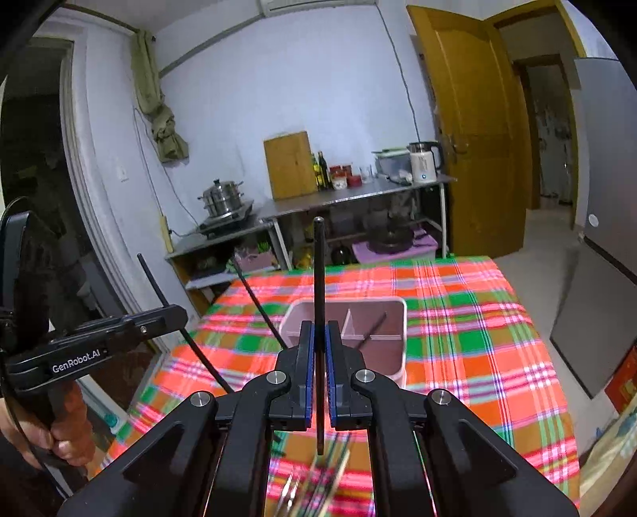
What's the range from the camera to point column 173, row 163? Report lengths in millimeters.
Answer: Approximately 1521 mm.
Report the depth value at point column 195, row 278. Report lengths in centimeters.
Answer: It's 152.7 cm away.
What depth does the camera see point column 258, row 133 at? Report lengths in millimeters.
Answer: Somewhere near 1500 mm.
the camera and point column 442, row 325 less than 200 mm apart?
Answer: No.
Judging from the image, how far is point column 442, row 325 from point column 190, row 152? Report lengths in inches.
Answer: About 73.8 in apart.
